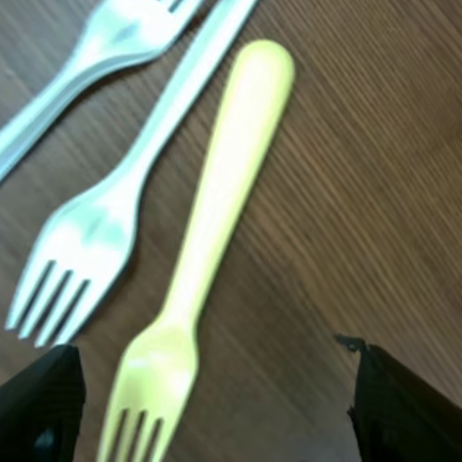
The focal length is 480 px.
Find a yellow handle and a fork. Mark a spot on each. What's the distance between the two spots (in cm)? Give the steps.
Yellow handle: pixel (255, 96), depth ≈ 17.0 cm
Fork: pixel (135, 24), depth ≈ 16.8 cm
Difference in the image plane ≈ 4.9 cm
Depth difference = 17.0 - 16.8 = 0.2 cm
Straight-line distance = sqrt(difference in the image plane^2 + depth difference^2) = sqrt(4.9^2 + 0.2^2) = 4.9 cm
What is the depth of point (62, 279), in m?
0.16
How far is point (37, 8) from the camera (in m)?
0.17
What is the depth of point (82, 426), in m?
0.16
